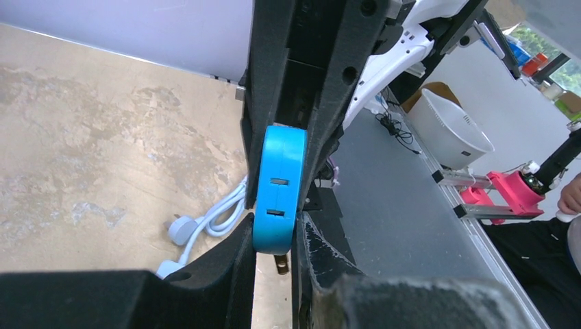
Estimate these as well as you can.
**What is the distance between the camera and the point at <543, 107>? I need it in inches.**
88.5 in.

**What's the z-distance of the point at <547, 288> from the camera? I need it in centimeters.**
79.1 cm.

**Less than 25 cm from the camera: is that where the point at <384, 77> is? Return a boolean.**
False

